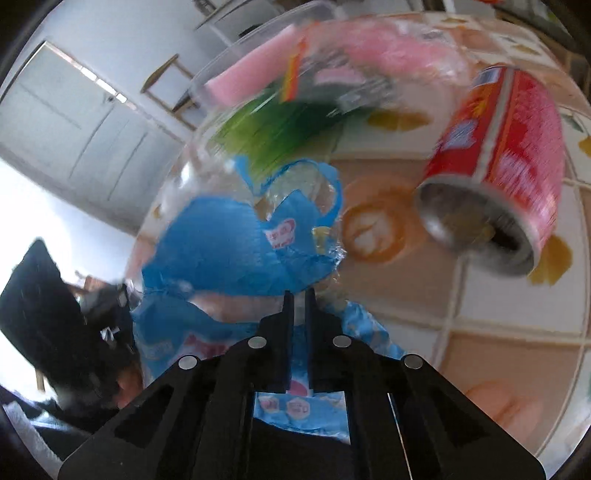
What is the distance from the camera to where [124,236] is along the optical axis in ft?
4.180

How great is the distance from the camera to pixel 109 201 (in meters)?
1.274

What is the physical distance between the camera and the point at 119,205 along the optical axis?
4.455 feet

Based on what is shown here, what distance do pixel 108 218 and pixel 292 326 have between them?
1.962 metres

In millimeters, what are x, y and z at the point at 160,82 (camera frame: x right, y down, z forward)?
(-974, -1101, 1038)

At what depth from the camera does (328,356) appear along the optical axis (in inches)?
2.76

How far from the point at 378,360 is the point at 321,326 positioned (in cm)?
2.7

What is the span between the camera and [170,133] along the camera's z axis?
57.43 inches

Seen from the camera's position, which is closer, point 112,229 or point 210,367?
point 210,367

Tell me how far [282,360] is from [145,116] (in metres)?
1.990

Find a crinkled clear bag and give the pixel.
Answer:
(369, 62)

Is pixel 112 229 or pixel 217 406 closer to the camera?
pixel 217 406

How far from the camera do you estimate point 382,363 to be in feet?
0.220

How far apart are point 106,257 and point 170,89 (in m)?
1.288

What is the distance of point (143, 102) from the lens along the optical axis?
1123 millimetres

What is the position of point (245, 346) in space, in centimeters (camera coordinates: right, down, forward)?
(-1.9, 3.5, 7.1)

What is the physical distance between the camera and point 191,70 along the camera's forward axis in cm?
115.2
